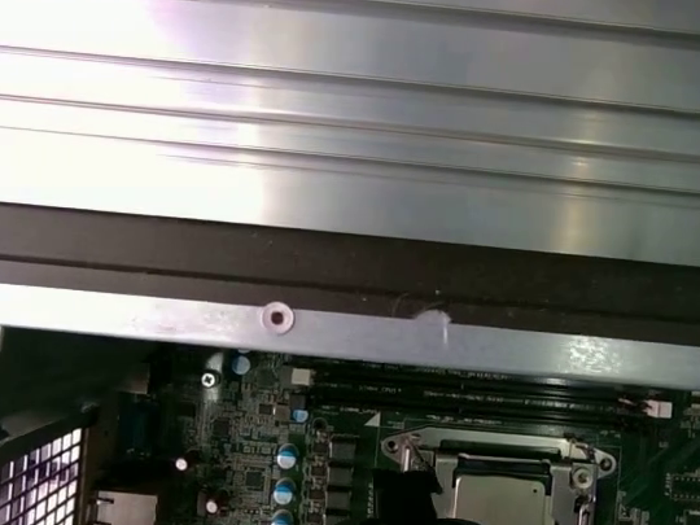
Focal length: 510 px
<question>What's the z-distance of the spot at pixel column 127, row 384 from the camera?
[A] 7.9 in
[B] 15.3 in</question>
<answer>A</answer>
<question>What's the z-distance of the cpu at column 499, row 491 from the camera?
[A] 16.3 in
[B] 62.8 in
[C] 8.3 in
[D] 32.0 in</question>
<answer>C</answer>
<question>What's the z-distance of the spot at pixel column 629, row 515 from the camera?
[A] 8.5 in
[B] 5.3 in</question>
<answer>A</answer>
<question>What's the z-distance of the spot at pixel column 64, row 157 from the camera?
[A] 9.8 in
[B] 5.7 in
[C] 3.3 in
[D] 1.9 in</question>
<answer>A</answer>
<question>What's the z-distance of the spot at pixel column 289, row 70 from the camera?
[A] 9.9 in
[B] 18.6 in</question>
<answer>A</answer>
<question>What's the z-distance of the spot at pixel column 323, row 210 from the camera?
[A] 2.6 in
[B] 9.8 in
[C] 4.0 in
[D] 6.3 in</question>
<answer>B</answer>
